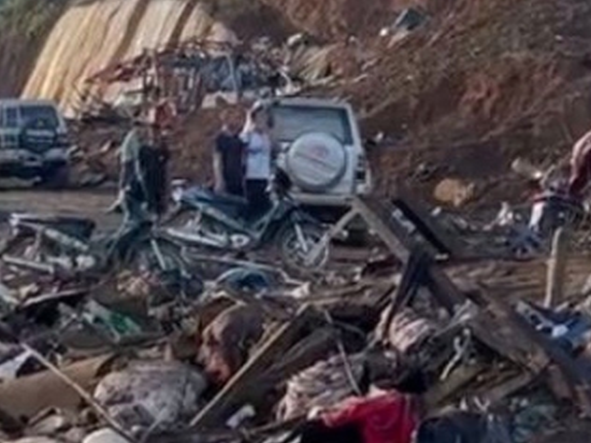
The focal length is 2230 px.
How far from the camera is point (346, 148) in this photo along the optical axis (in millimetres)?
25768

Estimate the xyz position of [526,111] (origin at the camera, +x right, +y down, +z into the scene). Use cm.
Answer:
(343, -164, 3312)

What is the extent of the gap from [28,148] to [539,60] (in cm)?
880

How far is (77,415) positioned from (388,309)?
150 centimetres

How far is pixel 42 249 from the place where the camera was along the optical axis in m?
18.6

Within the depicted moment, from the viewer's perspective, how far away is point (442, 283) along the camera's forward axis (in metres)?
10.2

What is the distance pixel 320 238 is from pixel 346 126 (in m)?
7.63

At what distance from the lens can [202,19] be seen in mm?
54634

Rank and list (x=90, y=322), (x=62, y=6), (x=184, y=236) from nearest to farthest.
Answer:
1. (x=90, y=322)
2. (x=184, y=236)
3. (x=62, y=6)

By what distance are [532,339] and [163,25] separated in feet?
158

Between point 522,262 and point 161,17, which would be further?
point 161,17

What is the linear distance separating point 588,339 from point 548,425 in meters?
1.02

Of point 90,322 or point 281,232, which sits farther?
point 281,232

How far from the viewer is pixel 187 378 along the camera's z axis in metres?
10.3

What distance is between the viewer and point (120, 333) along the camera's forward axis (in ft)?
41.7

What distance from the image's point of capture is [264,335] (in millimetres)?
10528

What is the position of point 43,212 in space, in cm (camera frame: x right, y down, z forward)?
(-347, -13, 3124)

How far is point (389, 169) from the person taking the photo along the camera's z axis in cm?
3309

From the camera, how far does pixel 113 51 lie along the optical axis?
59030mm

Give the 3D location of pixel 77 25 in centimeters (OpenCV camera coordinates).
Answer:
(-606, -548, 6302)

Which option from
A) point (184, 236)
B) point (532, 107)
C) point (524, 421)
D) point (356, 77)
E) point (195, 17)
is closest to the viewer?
point (524, 421)

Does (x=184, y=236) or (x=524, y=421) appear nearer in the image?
(x=524, y=421)

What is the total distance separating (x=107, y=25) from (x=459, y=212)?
108 feet
